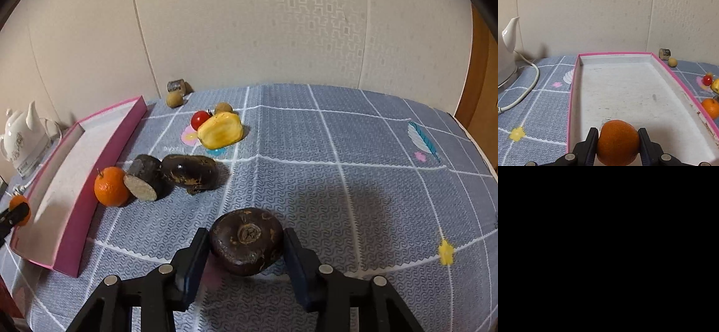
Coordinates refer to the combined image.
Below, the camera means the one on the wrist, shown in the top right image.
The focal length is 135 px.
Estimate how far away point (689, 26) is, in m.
0.326
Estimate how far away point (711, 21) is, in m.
0.307
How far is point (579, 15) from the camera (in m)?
0.303
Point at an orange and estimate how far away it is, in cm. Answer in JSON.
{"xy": [617, 144], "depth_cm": 9.3}
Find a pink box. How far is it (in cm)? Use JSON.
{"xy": [640, 96], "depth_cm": 23.4}
